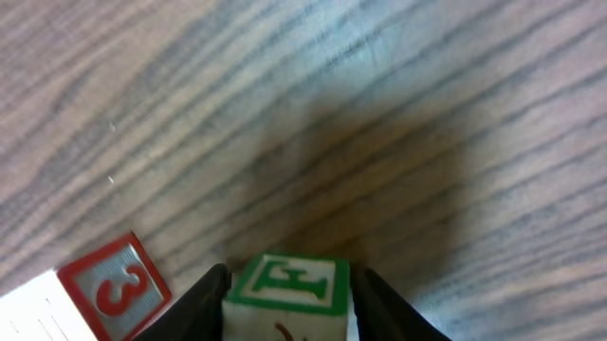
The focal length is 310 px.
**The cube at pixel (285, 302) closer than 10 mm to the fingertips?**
no

